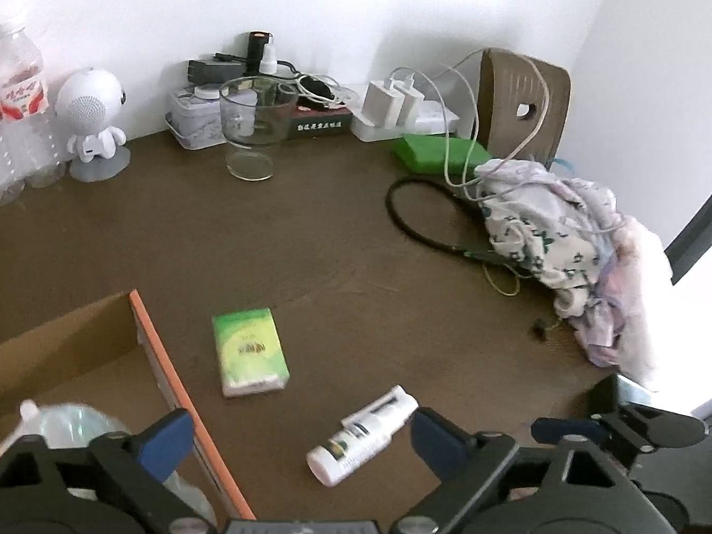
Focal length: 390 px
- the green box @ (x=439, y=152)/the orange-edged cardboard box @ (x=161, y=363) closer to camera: the orange-edged cardboard box
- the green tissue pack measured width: 51mm
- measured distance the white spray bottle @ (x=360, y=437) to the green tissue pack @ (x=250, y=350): 106mm
